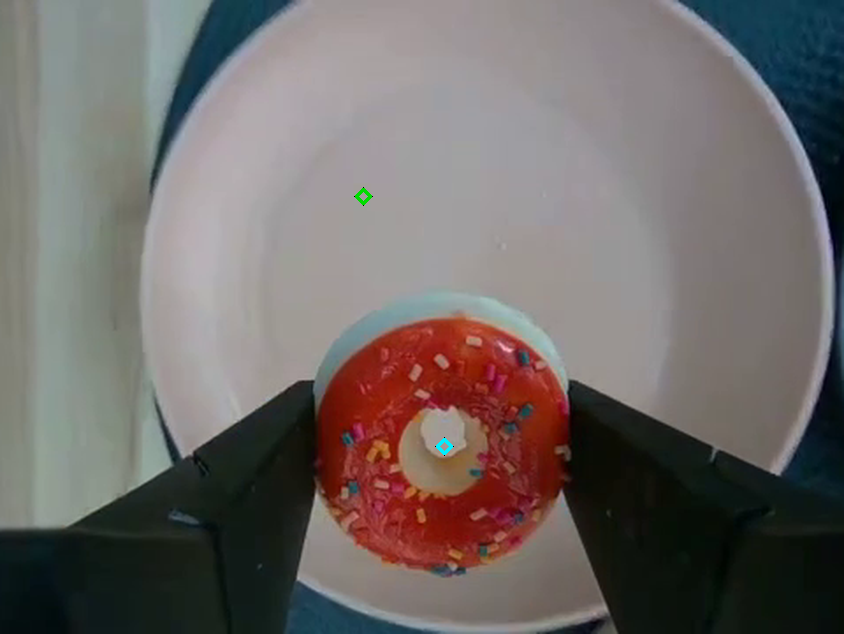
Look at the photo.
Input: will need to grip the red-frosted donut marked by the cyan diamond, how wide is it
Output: Roughly 4.1 centimetres.
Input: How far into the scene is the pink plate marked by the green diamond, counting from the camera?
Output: Roughly 18.7 centimetres.
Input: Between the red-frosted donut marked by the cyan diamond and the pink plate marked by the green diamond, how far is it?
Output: Roughly 10.7 centimetres.
